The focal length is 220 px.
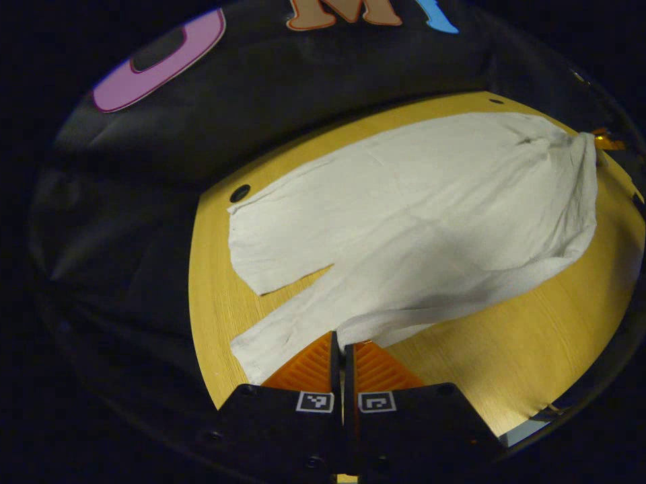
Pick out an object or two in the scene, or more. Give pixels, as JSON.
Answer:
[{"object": "wooden table", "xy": [521, 349]}, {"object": "cream trousers", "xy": [413, 215]}, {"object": "cuffs", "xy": [244, 242]}]

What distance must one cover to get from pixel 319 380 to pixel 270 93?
1.344 feet

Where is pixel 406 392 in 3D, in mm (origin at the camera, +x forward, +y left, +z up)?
(58, -30, -66)

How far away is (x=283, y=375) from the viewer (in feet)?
0.279

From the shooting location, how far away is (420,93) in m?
0.353

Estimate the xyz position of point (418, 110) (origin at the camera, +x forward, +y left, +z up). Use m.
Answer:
(0.364, -0.203, 0.340)

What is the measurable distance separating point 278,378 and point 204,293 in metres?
0.240

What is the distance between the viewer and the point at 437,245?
0.190m

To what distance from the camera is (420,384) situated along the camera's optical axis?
68mm

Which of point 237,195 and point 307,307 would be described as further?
point 237,195

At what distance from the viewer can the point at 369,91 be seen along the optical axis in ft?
1.079

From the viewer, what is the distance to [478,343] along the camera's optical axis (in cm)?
12.8

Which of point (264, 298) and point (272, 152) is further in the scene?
point (272, 152)

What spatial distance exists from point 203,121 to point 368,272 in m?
0.366

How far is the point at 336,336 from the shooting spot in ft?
0.420

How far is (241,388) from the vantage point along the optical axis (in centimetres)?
6.4

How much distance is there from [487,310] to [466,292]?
0.030m

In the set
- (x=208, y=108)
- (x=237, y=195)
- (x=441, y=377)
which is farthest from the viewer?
(x=237, y=195)
